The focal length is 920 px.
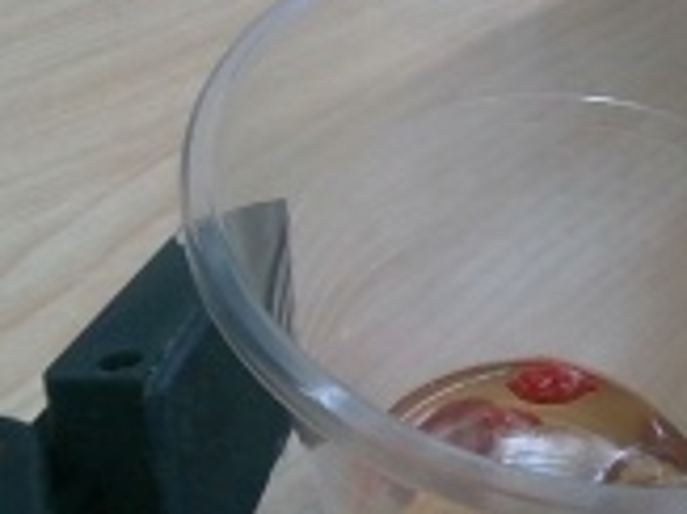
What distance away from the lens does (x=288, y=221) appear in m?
0.098

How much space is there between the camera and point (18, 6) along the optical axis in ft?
0.861

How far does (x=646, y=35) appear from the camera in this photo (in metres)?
0.107

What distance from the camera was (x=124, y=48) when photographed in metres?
0.248

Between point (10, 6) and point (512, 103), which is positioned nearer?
point (512, 103)

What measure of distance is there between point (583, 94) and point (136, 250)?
11.5 cm

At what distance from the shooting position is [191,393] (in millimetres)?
78

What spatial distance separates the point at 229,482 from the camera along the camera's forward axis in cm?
8.5

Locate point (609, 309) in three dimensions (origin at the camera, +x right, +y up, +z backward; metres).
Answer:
(0.043, -0.009, -0.144)

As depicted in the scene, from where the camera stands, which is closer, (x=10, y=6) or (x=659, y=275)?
(x=659, y=275)

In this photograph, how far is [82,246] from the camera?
0.203 m

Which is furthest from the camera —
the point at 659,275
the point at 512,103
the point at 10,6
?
the point at 10,6

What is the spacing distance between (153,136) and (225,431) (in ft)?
0.497

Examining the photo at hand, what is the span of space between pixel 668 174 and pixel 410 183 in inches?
1.45

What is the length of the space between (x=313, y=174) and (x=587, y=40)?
0.126ft

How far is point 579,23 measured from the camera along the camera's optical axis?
108 mm

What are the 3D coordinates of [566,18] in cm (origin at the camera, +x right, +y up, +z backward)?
(2.7, 2.9, -10.7)

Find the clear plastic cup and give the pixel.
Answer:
[609, 347]
